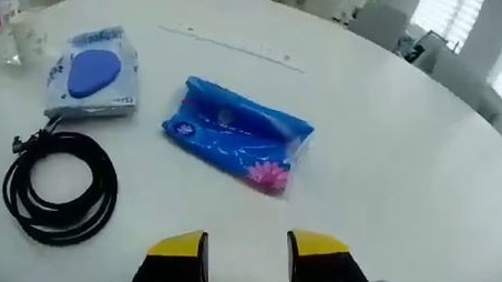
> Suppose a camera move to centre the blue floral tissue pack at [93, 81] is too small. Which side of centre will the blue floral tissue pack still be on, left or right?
left
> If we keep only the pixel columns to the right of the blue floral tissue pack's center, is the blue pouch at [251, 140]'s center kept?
yes
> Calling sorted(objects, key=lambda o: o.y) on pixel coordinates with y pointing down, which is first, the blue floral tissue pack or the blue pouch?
the blue floral tissue pack
